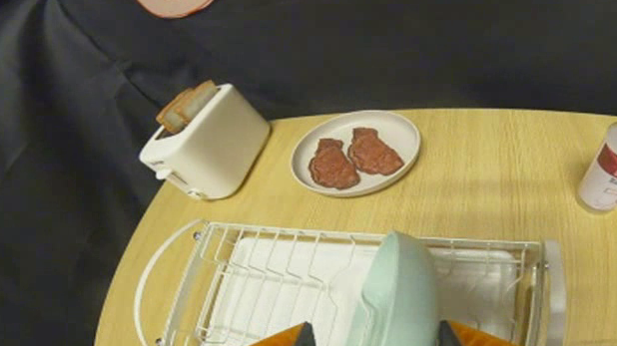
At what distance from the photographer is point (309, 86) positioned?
587 millimetres

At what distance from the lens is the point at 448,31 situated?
38.9 centimetres

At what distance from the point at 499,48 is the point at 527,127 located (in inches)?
5.39

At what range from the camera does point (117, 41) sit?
62.2cm

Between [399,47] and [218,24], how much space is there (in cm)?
31.6

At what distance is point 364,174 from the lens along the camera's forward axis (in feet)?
1.429

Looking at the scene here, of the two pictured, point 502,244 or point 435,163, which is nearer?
point 502,244

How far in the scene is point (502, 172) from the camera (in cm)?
35.8

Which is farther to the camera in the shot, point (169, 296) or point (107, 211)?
point (107, 211)

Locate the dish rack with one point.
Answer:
[196, 293]

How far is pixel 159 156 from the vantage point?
0.462m

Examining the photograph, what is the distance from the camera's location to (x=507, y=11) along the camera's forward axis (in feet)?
1.049

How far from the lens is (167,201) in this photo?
2.058 feet

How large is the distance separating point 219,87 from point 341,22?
229 millimetres

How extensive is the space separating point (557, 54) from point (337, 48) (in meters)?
0.331

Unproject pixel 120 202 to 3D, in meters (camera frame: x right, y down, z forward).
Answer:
(-0.578, 0.080, 0.880)

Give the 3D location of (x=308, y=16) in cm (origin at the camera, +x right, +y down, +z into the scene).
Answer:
(-1.0, -27.7, 45.1)

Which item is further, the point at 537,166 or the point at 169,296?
the point at 169,296
